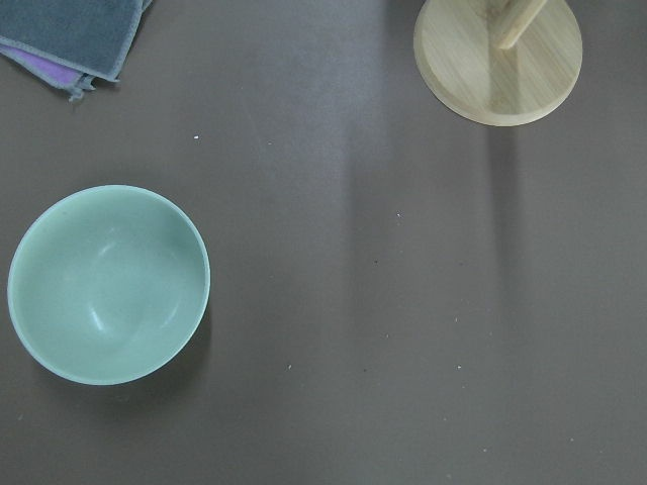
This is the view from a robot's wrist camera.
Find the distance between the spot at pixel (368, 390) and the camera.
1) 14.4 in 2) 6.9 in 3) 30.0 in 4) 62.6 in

1)

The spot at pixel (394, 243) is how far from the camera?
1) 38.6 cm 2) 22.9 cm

1)

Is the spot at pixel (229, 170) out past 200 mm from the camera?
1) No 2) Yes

2)

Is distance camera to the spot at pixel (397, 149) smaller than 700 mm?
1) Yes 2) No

1)

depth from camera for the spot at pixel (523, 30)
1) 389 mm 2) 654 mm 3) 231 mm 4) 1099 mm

1)

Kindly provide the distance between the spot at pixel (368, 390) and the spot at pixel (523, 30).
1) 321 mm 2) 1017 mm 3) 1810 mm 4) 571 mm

1)

